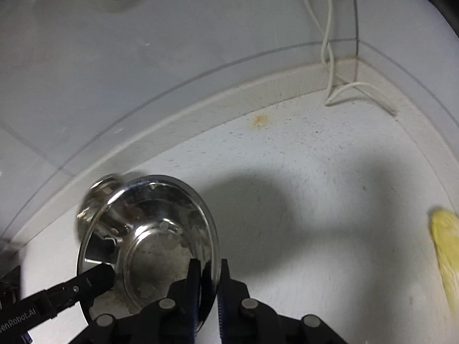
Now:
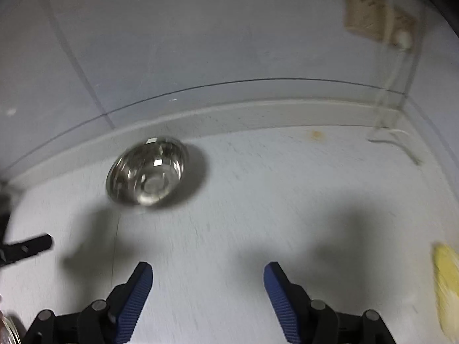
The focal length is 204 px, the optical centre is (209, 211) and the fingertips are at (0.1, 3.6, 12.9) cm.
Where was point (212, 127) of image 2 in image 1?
[152, 149]
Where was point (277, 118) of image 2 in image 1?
[210, 118]
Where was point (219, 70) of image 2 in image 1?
[133, 96]
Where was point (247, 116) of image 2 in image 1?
[179, 127]
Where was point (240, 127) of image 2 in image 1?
[178, 140]
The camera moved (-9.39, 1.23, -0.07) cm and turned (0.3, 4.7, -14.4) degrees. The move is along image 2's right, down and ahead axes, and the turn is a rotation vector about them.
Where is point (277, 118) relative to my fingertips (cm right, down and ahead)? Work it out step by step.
In image 1: (210, 118)
Lens distortion: too large to triangulate
Depth by eye ≈ 28.6 cm
Right of the camera ≈ 10.8 cm
Down from the camera ≈ -14.8 cm
Offset = (right, down, depth) − fingertips = (10.8, -14.8, 28.6) − (0.1, 3.6, 12.9) = (10.7, -18.4, 15.7) cm
If I closed now, would that point be between the fingertips? no
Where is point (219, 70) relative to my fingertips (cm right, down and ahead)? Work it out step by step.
In image 1: (133, 96)
Lens distortion: too large to triangulate
Depth by eye ≈ 22.4 cm
Right of the camera ≈ 1.4 cm
Down from the camera ≈ -18.9 cm
Offset = (right, down, depth) − fingertips = (1.4, -18.9, 22.4) − (0.1, 3.6, 12.9) = (1.3, -22.5, 9.5) cm
If I closed now, would that point be between the fingertips? no
